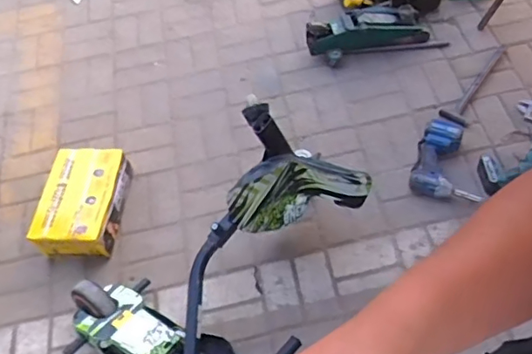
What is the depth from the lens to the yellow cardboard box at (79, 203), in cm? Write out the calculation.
Edge pixels: (79, 148), (79, 255)
Actual size parallel to the image plane: about 31.6 cm
Apparent size = 255 - 148 = 107 px
Focal length: about 530 px
Depth = focal length * actual size / apparent size = 530 * 31.6 / 107 = 156.5 cm
